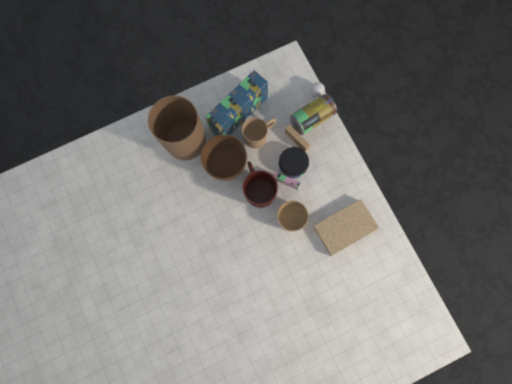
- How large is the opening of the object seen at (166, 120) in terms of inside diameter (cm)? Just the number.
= 12.1
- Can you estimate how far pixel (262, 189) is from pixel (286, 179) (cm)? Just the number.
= 7.7
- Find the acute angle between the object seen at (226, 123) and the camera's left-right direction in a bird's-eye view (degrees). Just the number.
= 46
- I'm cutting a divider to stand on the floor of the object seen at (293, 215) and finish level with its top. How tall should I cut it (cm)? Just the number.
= 4.1
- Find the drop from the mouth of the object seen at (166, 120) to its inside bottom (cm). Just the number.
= 16.6
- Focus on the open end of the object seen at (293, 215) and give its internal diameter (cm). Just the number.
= 7.9
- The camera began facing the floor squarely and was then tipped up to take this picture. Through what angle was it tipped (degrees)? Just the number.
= 11
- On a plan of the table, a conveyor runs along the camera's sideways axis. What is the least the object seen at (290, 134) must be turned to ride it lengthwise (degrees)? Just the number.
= 47
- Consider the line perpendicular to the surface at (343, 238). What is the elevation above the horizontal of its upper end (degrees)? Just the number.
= 90
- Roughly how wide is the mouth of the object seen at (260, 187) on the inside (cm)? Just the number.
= 8.6
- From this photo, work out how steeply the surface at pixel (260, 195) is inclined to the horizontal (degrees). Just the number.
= 0
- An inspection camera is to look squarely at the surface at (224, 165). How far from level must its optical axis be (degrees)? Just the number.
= 90
